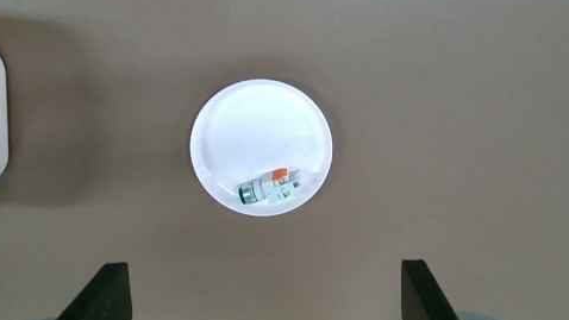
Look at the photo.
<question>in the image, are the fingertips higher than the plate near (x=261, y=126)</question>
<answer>No.</answer>
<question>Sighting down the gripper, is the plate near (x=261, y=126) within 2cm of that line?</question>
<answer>No.</answer>
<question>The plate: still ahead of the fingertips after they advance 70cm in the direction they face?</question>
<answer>No.</answer>
